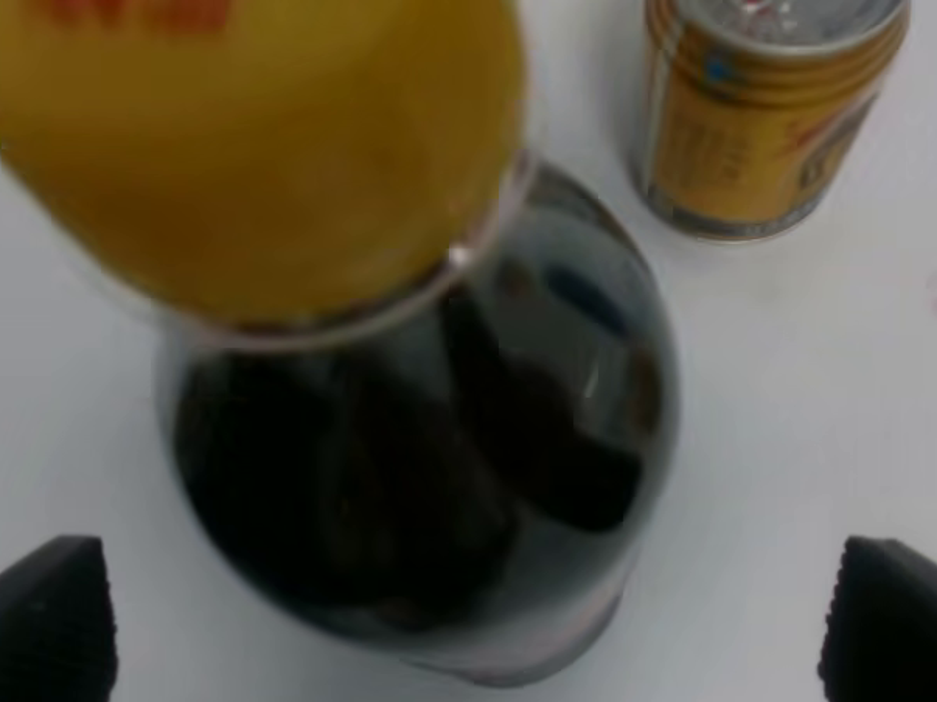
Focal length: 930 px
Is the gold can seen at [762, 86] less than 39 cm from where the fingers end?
Yes
